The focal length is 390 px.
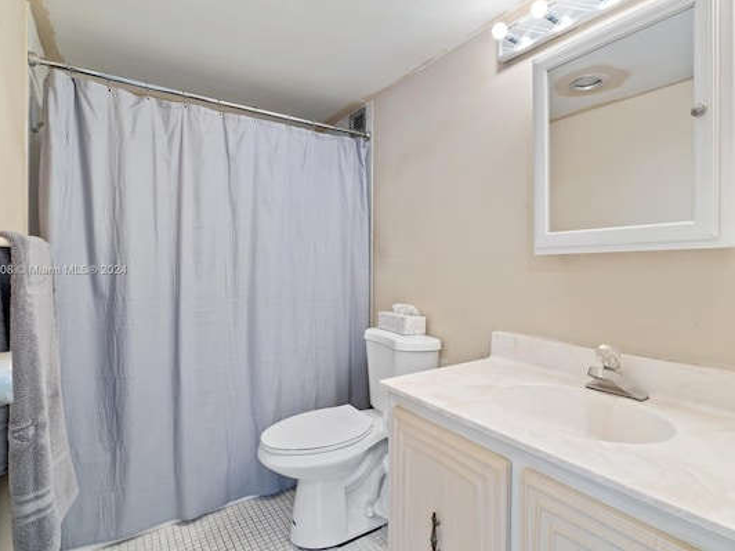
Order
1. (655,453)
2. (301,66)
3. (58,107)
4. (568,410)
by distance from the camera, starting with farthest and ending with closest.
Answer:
(301,66), (58,107), (568,410), (655,453)

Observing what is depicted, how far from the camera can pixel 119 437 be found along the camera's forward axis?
1697 millimetres

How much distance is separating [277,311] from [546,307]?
1.30 metres

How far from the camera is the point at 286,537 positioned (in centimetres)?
169

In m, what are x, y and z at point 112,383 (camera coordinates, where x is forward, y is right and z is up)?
(1.69, -1.05, -0.45)

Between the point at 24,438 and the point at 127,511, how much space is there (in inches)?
42.8

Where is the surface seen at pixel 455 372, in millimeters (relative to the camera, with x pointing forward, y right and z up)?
(1267, 293, -319)

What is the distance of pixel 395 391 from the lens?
3.66 ft

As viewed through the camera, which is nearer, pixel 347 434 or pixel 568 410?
pixel 568 410

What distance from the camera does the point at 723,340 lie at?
0.90m

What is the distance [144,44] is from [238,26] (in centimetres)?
48

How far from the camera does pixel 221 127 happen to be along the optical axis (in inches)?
74.6

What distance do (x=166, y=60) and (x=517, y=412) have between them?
210cm

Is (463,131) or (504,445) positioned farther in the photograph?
(463,131)

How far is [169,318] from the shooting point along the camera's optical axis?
179 cm

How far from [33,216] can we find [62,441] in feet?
3.09

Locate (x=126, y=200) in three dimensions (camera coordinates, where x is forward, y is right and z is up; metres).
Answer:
(1.70, -1.01, 0.32)

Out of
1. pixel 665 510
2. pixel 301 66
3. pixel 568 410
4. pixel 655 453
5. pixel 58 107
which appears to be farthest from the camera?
pixel 301 66

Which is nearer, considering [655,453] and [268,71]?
[655,453]

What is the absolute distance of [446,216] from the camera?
1.69 m

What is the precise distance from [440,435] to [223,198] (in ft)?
4.90

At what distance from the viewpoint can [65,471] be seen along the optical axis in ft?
3.92

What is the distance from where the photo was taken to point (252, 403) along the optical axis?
197cm
